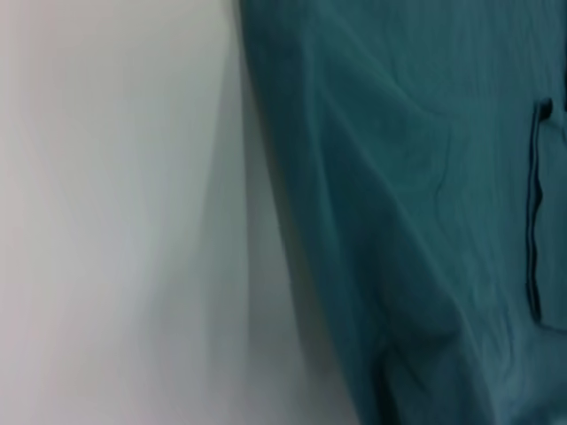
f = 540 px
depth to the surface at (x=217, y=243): 8.6 in.
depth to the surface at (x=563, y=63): 20.4 in.
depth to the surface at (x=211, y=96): 8.7 in.
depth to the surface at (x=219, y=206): 8.6 in.
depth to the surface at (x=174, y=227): 8.0 in.
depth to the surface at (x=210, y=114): 8.6 in.
